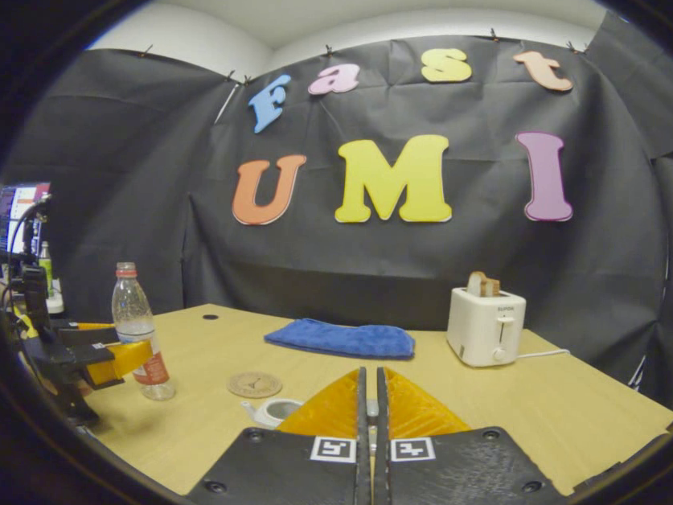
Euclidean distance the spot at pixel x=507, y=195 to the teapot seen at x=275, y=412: 31.2 inches
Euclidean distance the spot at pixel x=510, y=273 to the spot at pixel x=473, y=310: 11.3 inches
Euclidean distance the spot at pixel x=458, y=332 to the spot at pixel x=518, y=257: 12.5 inches
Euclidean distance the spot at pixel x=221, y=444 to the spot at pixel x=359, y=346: 16.2 inches
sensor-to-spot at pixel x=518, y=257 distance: 24.8 inches
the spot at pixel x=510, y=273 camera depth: 25.3 inches
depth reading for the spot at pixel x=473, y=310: 18.6 inches
